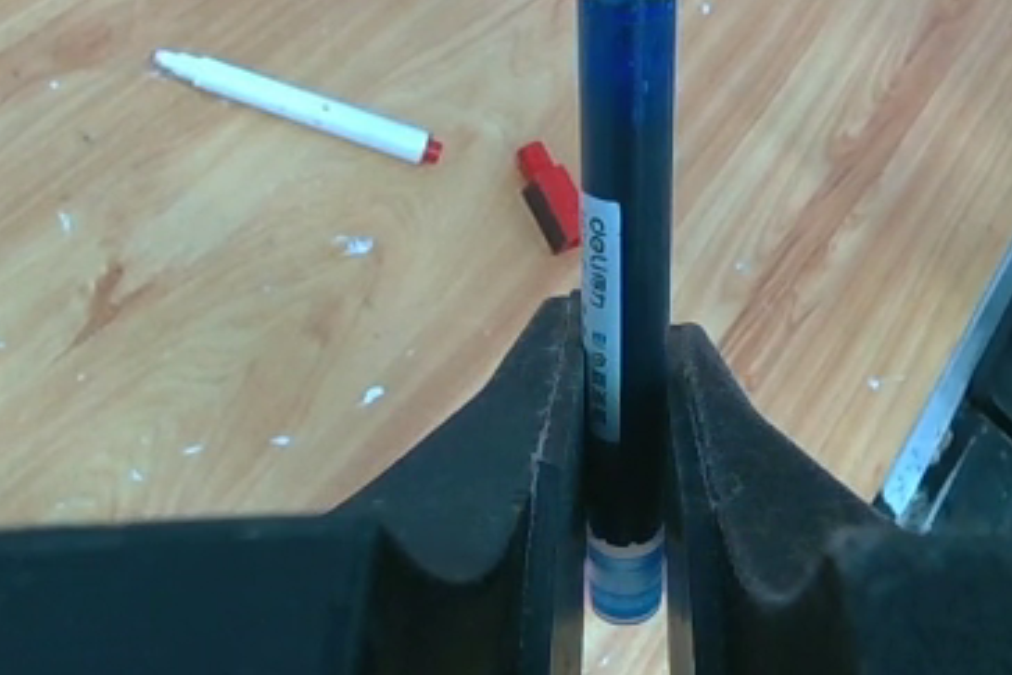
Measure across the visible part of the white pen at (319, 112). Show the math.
Real size ~ 8.3 cm
Opposite edges: (154, 55), (441, 154)
Size in the image = sqrt((441 - 154)**2 + (154 - 55)**2) = 304 px
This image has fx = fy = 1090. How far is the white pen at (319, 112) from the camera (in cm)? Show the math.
Distance = focal length * real size / size in the image = 1090 * 8.3 / 304 = 29.8 cm
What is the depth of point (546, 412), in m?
0.105
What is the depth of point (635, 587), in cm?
12.5
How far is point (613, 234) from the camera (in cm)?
10.9
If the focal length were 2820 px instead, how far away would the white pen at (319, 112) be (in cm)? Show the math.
Distance = focal length * real size / size in the image = 2820 * 8.3 / 304 = 77.0 cm
